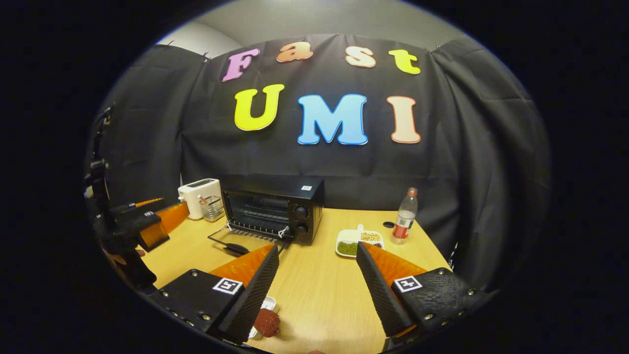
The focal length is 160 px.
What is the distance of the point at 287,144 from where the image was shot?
2.503 feet

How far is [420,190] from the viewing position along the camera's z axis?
2.279ft

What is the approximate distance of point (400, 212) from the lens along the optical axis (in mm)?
448

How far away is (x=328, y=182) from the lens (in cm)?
76.3

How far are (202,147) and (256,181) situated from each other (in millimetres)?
633

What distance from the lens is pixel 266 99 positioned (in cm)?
73.3

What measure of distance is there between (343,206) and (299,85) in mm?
758

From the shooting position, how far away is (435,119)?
24.66 inches

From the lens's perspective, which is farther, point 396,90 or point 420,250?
point 396,90

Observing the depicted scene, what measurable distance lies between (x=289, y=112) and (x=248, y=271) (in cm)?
80.3

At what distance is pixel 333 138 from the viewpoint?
72.7cm

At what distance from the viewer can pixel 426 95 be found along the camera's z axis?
0.605m

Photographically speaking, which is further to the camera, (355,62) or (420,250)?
(355,62)

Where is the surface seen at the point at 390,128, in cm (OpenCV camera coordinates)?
(36.3, -28.8, 68.0)

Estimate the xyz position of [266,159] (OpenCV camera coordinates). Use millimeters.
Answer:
(-261, -123, 791)

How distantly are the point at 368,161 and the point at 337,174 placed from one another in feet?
0.540

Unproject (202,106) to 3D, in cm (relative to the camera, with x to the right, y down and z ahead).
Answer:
(-77.2, -56.6, 75.8)

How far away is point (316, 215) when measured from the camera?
1.587ft

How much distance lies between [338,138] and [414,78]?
65.7 cm

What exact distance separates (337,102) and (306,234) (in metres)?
0.686
